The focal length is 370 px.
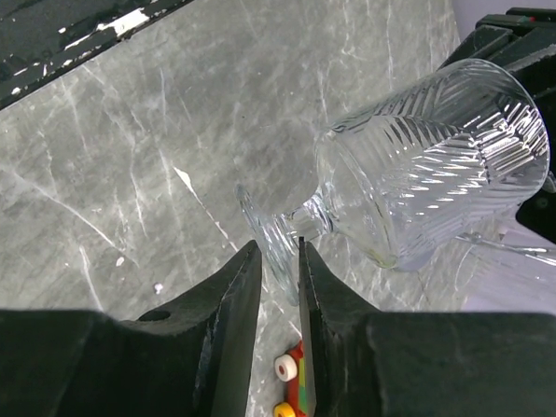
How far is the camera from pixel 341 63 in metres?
0.425

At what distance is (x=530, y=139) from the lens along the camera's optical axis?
13.1cm

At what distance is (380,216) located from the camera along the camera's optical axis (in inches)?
5.35

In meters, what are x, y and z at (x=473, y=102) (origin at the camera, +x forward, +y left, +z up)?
(0.134, -0.074, 0.040)

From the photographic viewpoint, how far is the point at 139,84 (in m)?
0.293

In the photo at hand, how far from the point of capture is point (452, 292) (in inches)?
27.61

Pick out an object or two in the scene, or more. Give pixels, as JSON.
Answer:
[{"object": "wine glass", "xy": [434, 161]}]

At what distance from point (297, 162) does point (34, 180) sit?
9.57 inches

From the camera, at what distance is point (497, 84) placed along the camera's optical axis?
135 millimetres

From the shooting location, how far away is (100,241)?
0.293m

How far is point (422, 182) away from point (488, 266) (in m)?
0.791

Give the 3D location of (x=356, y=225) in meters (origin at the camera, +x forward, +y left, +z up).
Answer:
(0.147, -0.032, -0.007)

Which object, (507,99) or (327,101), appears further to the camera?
(327,101)

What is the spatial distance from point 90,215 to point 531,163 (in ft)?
0.934

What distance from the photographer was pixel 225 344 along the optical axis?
3.47 inches

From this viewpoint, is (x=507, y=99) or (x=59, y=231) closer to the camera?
(x=507, y=99)

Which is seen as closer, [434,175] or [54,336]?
[54,336]

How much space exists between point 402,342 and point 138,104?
1.002 feet
